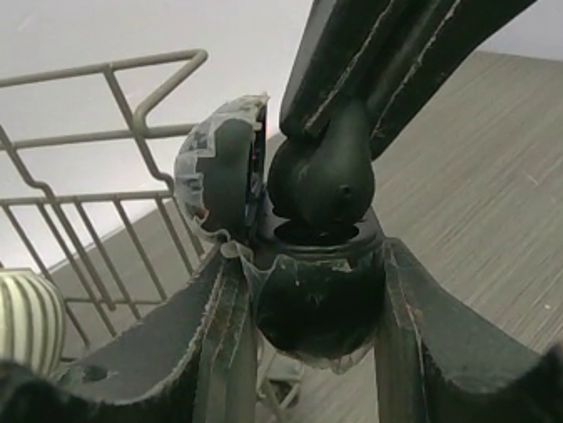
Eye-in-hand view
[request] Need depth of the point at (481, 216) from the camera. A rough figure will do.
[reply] Roughly 54 cm.
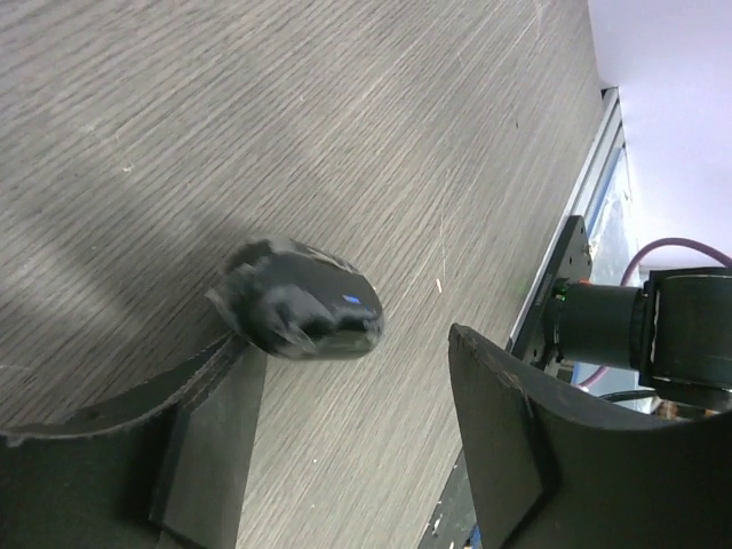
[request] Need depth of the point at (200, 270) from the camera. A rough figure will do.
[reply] Roughly 14 cm.
